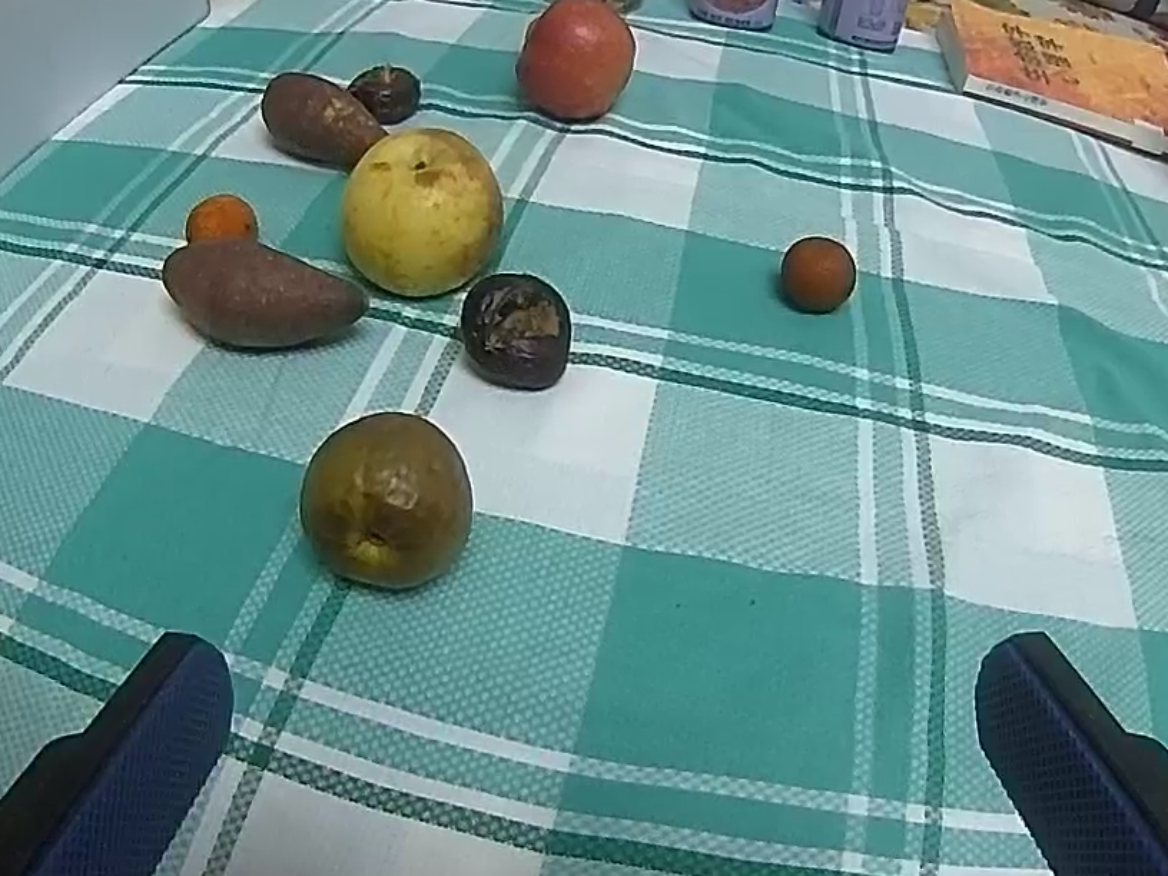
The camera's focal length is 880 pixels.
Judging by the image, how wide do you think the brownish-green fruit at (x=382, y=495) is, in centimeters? 4.7 centimeters
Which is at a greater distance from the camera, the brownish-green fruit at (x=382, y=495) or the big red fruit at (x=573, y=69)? the big red fruit
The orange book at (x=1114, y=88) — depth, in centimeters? 56.4 centimeters
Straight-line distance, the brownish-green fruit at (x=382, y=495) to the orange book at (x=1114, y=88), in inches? 24.4 inches
